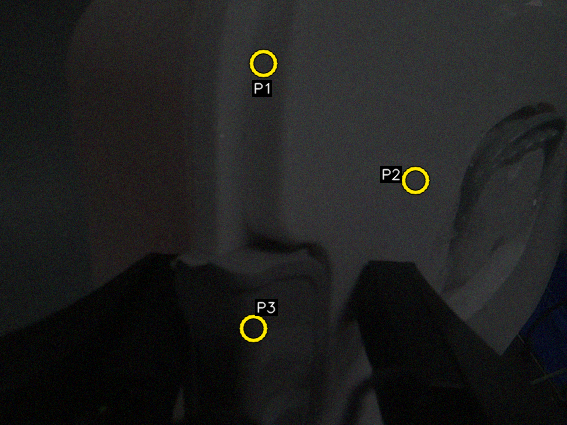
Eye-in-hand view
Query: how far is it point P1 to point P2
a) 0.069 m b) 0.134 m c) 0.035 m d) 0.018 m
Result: a
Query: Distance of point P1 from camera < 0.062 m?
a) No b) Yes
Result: a
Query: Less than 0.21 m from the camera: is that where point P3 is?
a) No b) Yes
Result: b
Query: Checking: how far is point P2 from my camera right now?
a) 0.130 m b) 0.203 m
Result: a
